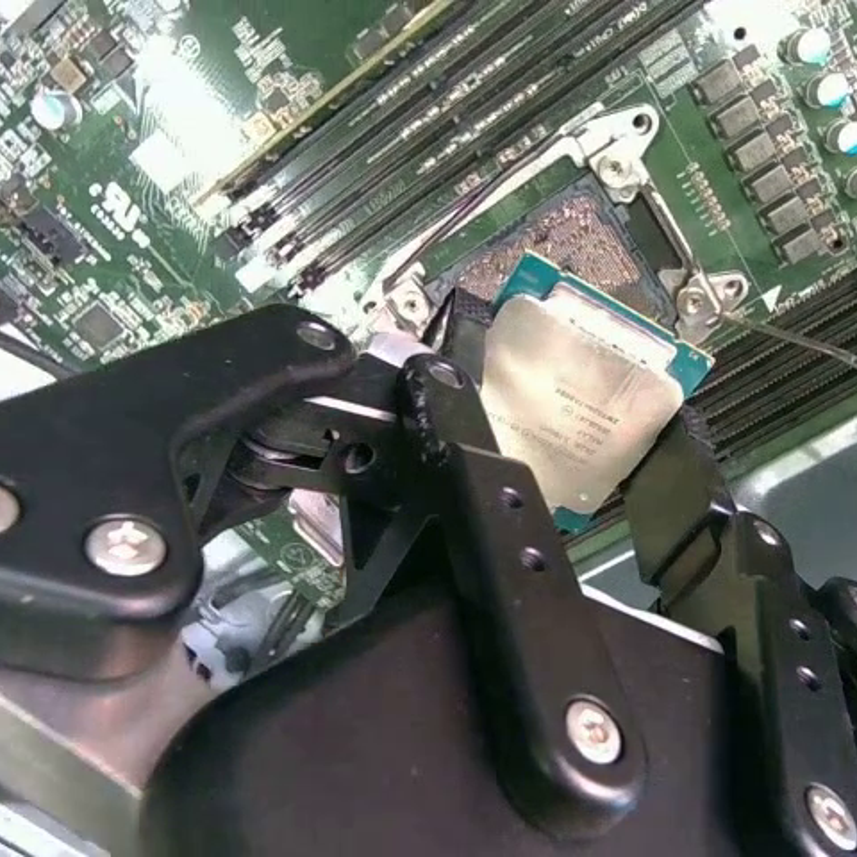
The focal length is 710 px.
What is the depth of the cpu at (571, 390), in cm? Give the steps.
Real size ≈ 4.3 cm
Edge pixels: (489, 325), (647, 451)
Size in the image = √((647 - 489)² + (451 - 325)²) = 202 px
Depth = focal length · real size / size in the image = 710 · 4.3 / 202 = 15.1 cm
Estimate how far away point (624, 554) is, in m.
0.256
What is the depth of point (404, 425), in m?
0.110
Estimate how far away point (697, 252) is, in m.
0.210
